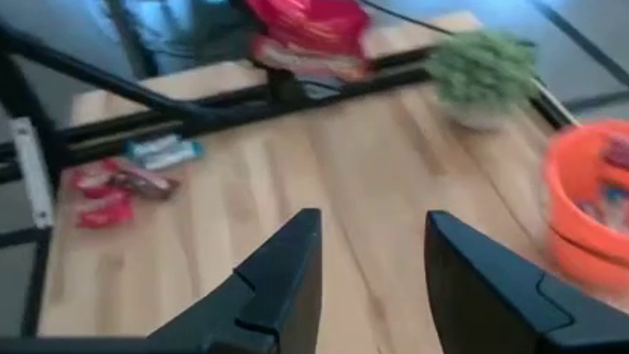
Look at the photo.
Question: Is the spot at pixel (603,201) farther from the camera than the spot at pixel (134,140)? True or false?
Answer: False.

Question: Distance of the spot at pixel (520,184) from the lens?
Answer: I'd say 651 mm.

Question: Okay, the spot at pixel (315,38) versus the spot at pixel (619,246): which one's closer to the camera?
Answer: The spot at pixel (315,38), it seems.

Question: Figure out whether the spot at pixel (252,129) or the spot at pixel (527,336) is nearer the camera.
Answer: The spot at pixel (527,336) is closer to the camera.

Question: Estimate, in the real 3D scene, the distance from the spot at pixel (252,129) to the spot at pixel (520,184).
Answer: Around 404 mm.

